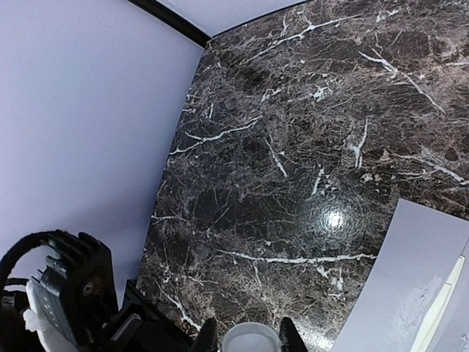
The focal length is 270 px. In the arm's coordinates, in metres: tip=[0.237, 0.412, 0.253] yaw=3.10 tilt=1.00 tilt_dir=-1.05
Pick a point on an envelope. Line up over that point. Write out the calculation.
Envelope: pixel (416, 326)
Going straight down, the gripper lands at: (247, 329)
Offset right in the image ≈ 0.037 m
Offset up in the image ≈ -0.042 m
Image right, in the arm's axes = (cos(yaw), sin(yaw)) = (cos(3.10), sin(3.10)) = (-0.999, 0.042)
Image up, in the arm's axes = (-sin(yaw), cos(yaw)) = (-0.042, -0.999)
Move = offset right × image right + offset up × image up = 0.037 × (-0.999, 0.042) + (-0.042) × (-0.042, -0.999) = (-0.035, 0.044) m
New position = tip + move = (0.237, 0.412) + (-0.035, 0.044) = (0.202, 0.456) m
Length of the move = √((-0.035)² + 0.044²) = 0.056 m
Lined up already (within 0.02 m)? 0.056 ≥ 0.02, so no
